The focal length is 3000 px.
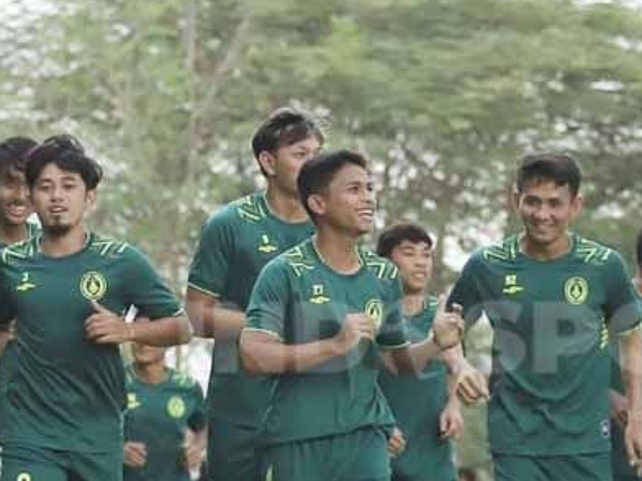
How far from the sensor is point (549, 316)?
13.6 meters

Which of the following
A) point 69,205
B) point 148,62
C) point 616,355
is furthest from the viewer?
point 148,62

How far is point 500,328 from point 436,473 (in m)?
0.91

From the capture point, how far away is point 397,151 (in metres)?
41.6

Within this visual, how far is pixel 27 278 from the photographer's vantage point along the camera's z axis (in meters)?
12.7

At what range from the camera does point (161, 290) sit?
41.9 ft

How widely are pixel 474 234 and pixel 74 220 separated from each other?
28908mm

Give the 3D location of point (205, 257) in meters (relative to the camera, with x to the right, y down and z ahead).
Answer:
(-0.51, 0.08, 13.45)

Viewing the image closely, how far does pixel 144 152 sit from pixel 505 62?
5.05 m

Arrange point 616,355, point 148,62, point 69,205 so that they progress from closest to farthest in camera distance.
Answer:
point 69,205, point 616,355, point 148,62

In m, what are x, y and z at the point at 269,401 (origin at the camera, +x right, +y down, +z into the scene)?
(-0.22, 0.69, 12.90)

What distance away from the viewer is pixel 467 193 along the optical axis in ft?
136

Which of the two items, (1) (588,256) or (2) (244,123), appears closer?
(1) (588,256)

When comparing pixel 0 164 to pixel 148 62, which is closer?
pixel 0 164

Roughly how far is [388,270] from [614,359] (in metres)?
2.81

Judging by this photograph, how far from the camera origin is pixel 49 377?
41.5ft

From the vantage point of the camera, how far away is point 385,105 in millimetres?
40789

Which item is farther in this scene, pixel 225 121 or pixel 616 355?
pixel 225 121

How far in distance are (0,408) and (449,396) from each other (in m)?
2.26

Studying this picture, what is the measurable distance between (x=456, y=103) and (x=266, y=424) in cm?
2842

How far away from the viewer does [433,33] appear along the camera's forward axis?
42316mm

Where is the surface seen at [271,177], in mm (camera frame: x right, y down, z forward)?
(-225, -284, 13602)

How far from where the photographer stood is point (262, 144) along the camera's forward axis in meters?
13.6
